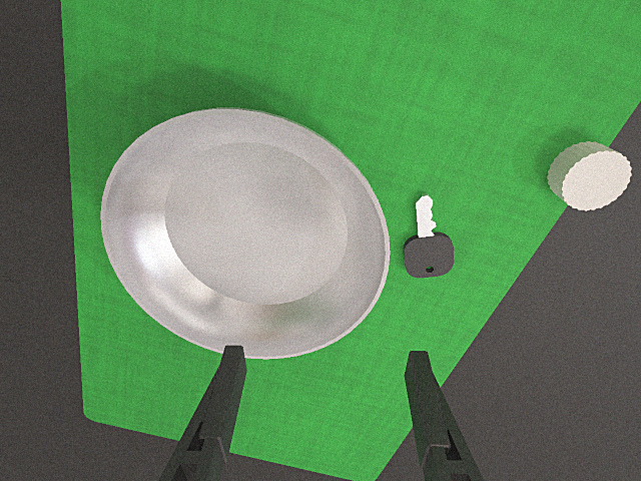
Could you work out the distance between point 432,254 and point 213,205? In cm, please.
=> 10.8 centimetres
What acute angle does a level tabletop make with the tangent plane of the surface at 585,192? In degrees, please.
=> 0°
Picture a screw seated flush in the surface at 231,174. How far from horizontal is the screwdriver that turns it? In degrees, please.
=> 90°
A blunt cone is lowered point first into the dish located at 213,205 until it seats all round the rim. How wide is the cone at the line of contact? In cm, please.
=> 12.2 centimetres
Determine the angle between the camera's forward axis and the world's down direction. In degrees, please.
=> 30°
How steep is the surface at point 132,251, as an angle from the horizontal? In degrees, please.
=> 58°
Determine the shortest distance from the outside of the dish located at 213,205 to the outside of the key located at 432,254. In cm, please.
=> 1.7 centimetres
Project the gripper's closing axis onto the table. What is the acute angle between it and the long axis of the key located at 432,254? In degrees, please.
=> 78°
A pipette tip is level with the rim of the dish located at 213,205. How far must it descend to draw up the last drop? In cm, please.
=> 2.2 centimetres
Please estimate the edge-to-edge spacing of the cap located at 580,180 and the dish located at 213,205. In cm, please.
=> 7.2 centimetres
